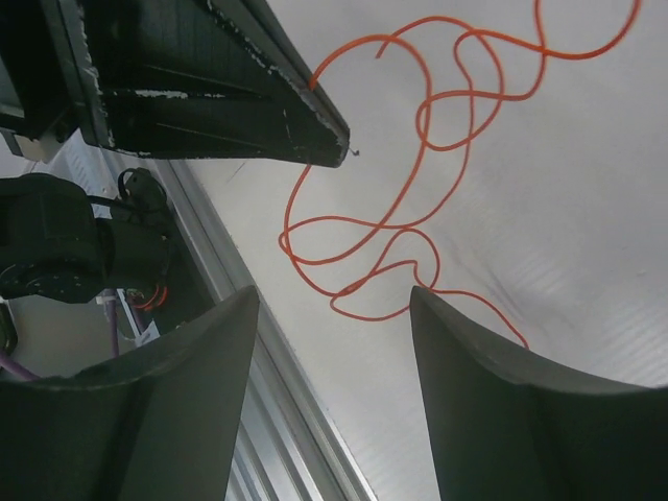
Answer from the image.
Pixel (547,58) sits 23.7 cm from the camera.
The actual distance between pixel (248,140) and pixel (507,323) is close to 18.0 cm.
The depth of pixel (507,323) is 23.8 cm.
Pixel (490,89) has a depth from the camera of 25.3 cm.
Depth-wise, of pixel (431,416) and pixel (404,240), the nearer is pixel (431,416).
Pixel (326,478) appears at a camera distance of 29.2 cm.
